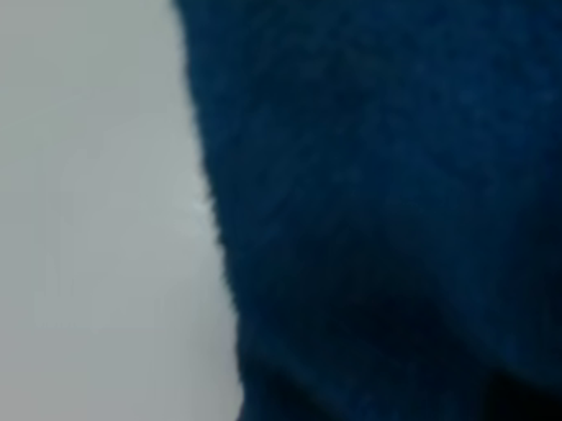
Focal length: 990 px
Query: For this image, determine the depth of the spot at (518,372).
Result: It's 12.6 centimeters away.
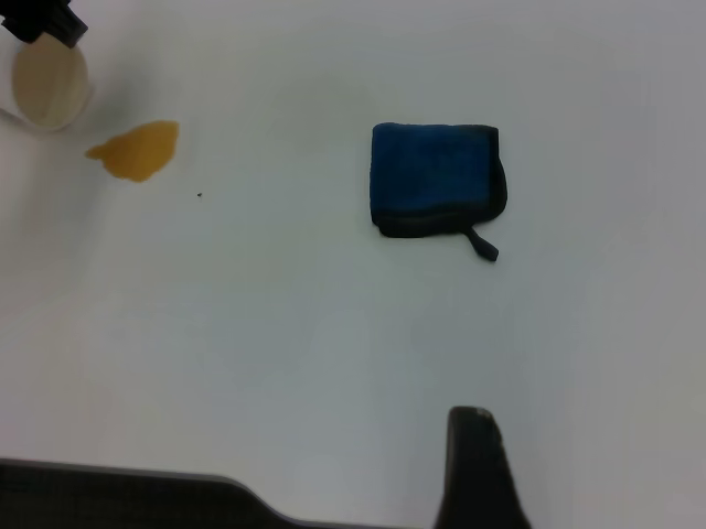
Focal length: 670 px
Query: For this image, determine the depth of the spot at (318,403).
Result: It's 49.3 centimeters away.
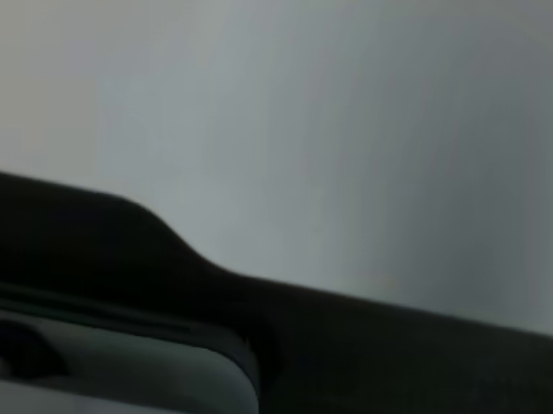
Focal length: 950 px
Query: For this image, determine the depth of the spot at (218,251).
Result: It's 43.7 centimeters away.
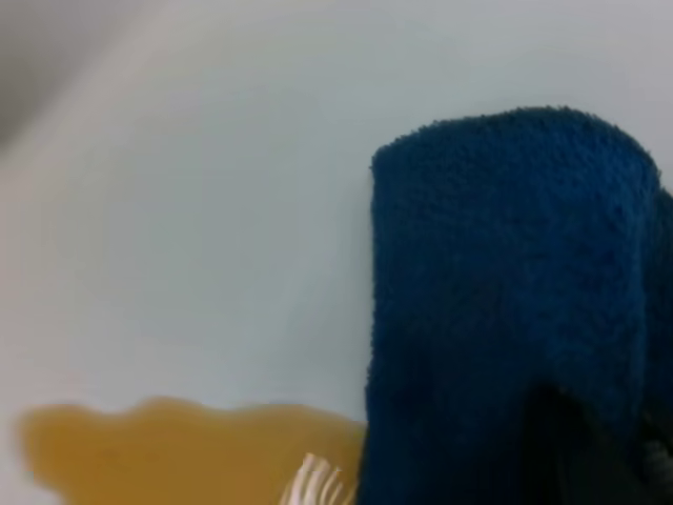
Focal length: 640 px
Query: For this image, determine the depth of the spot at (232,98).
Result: It's 15.4 centimeters away.
